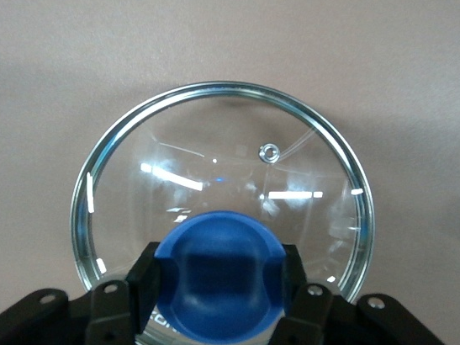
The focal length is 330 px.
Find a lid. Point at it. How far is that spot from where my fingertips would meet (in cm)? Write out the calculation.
Where the fingertips would meet: at (221, 272), depth ≈ 16.4 cm
Lid: at (204, 147), depth ≈ 20.7 cm
Ahead = object depth − fingertip depth = 20.7 − 16.4 = 4.3 cm
Right of the fingertips ≈ -1.3 cm
Down from the fingertips ≈ -6.3 cm
Distance = √(ahead² + right² + down²) = √(4.3² + (-1.3)² + (-6.3)²) = 7.7 cm
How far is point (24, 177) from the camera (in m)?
0.24
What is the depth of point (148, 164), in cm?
20.9
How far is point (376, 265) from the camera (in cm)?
24.7
